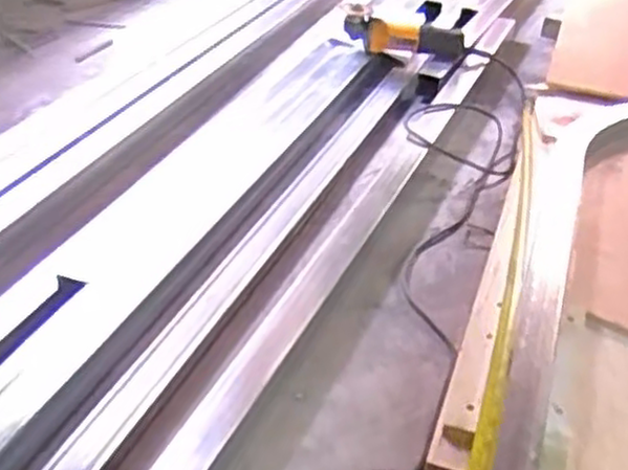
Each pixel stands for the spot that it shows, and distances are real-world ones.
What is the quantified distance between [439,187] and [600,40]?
622mm

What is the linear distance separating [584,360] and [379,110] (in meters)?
0.676

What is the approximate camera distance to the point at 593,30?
5.457 feet

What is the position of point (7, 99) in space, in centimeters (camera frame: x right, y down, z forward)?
(-55.8, -24.7, 146.6)

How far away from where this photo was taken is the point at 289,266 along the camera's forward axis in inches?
41.32

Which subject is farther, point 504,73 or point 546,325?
point 504,73

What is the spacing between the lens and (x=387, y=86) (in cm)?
150.2

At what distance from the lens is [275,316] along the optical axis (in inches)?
36.95

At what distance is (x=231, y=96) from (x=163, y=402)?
741 millimetres

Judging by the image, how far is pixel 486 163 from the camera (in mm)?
1350

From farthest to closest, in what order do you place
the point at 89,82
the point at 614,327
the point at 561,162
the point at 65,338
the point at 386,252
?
the point at 89,82, the point at 561,162, the point at 386,252, the point at 614,327, the point at 65,338

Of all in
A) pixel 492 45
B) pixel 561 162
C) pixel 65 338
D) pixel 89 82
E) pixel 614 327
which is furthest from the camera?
pixel 492 45

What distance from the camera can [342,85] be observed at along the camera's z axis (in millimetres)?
1487

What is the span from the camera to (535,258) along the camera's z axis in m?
1.017

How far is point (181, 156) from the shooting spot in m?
1.241

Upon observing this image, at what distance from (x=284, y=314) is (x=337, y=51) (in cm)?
77.9

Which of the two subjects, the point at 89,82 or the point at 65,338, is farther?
the point at 89,82

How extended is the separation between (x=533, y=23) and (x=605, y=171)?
2.551 feet

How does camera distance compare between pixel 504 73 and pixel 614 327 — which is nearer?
pixel 614 327

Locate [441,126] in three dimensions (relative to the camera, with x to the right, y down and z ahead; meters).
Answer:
(0.221, -0.188, 1.363)

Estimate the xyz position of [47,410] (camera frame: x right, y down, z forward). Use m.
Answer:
(-0.269, 0.178, 0.805)

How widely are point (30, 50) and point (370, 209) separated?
2.758 feet

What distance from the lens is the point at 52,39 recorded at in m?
1.606
